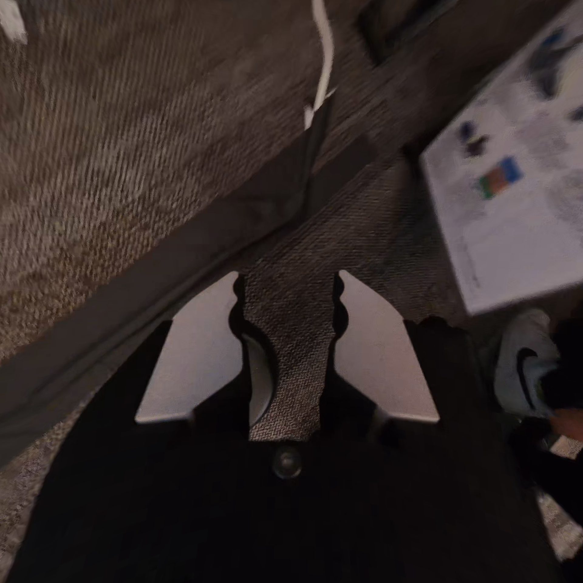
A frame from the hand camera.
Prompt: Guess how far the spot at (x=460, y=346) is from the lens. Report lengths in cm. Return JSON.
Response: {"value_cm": 48.3}

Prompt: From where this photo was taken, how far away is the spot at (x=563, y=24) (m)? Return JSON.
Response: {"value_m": 0.247}

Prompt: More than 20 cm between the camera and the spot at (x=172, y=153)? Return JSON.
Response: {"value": true}

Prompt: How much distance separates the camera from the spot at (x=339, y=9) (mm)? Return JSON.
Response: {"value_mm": 372}

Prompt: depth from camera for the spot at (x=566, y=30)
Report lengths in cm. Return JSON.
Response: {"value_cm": 24.3}

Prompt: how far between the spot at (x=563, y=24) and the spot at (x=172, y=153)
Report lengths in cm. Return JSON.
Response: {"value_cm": 46.0}

